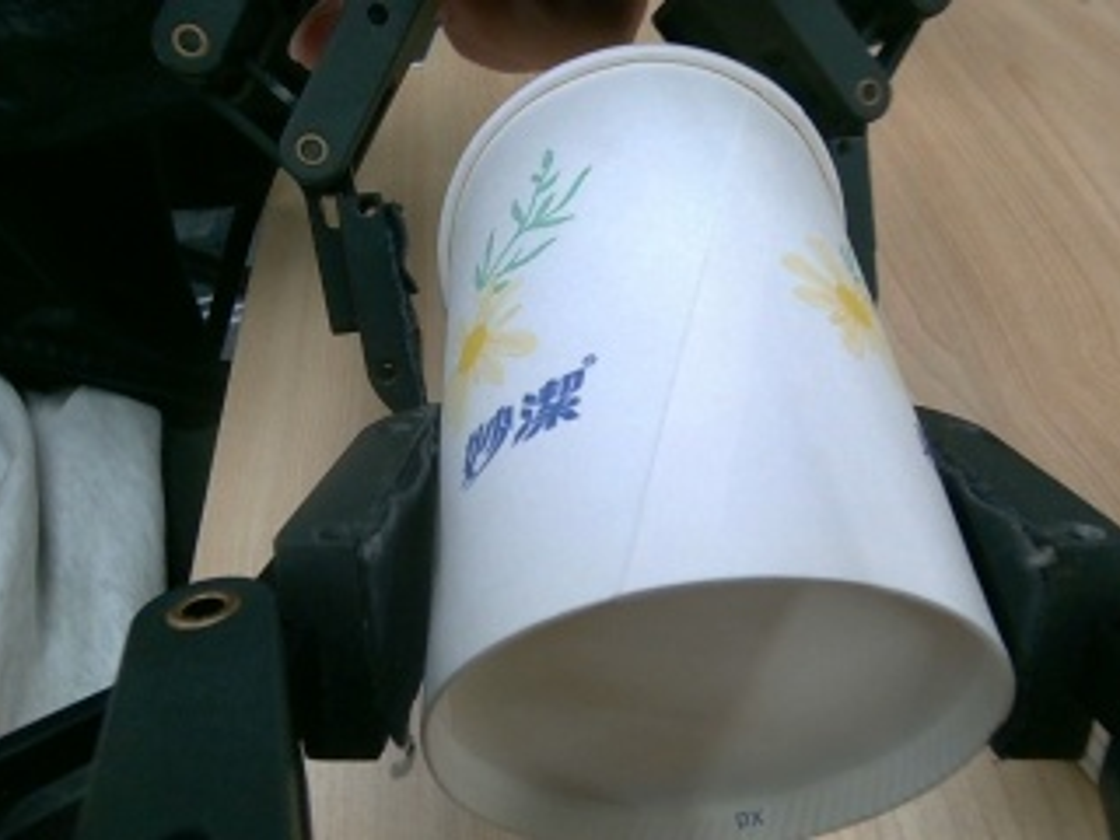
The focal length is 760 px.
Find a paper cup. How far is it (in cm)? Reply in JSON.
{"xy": [722, 673], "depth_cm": 7.2}
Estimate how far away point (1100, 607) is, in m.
0.069
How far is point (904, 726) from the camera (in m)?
0.077
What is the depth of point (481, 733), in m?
0.075
